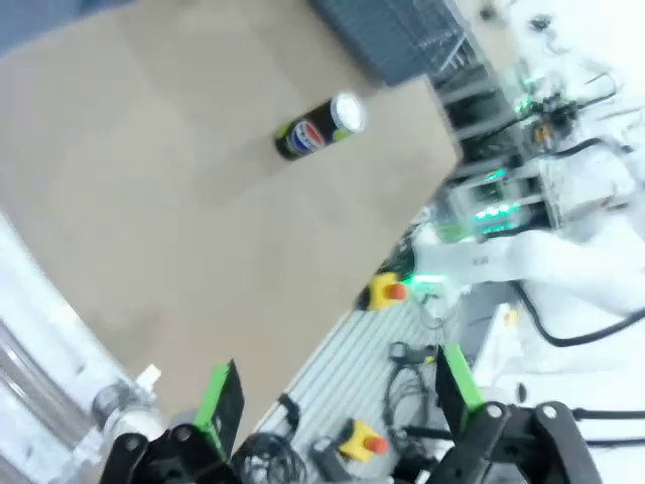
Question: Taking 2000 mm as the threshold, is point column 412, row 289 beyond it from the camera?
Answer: No.

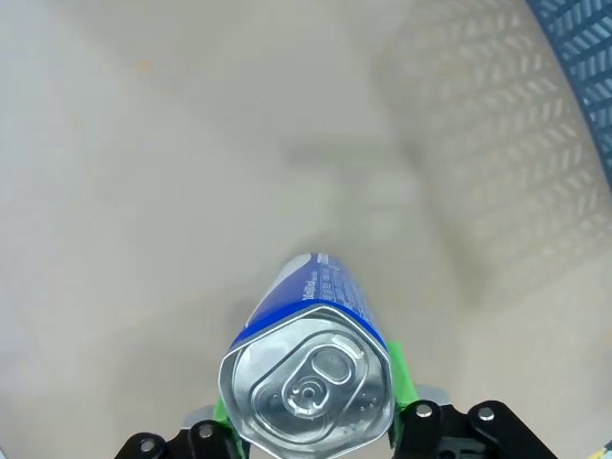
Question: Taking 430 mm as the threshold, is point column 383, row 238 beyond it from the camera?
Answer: No.

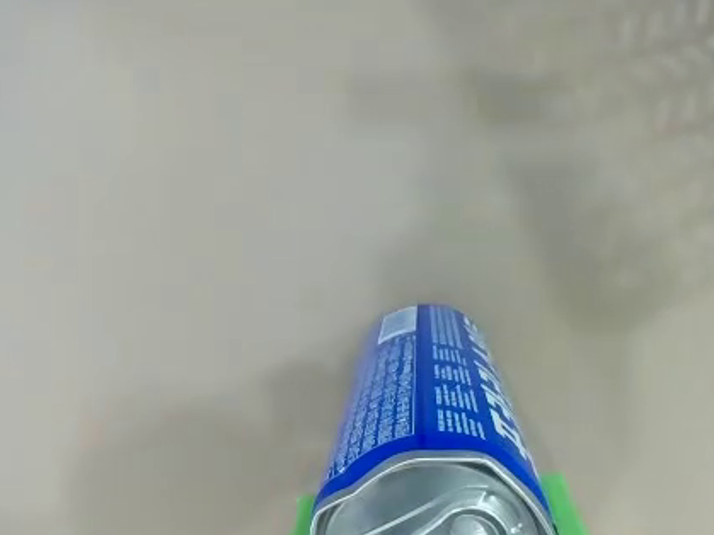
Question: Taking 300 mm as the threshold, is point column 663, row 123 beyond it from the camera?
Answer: No.

